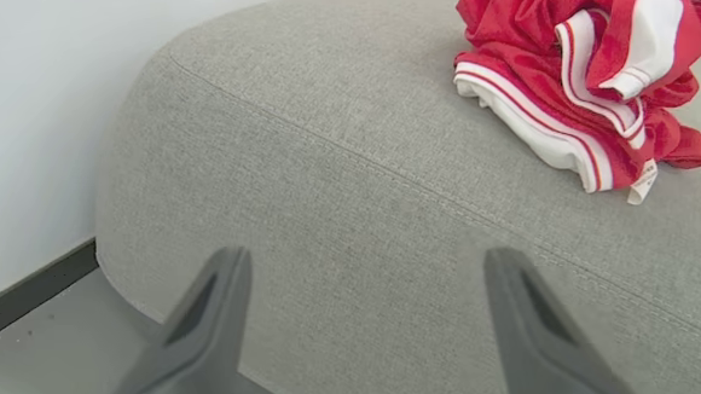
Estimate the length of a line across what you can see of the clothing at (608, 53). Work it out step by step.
Actual size ≈ 15.1 cm
Edges: (466, 32), (690, 66)
Size in the image = √((690 − 466)² + (66 − 32)²) = 227 px
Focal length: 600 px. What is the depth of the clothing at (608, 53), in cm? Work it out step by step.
Distance from the camera = focal length × actual size ÷ size in the image = 600 × 15.1 ÷ 227 = 39.9 cm
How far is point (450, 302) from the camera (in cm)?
37.2
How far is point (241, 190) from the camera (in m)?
0.41
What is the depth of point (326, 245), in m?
0.39
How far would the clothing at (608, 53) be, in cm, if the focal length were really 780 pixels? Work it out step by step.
Distance from the camera = focal length × actual size ÷ size in the image = 780 × 15.1 ÷ 227 = 51.9 cm
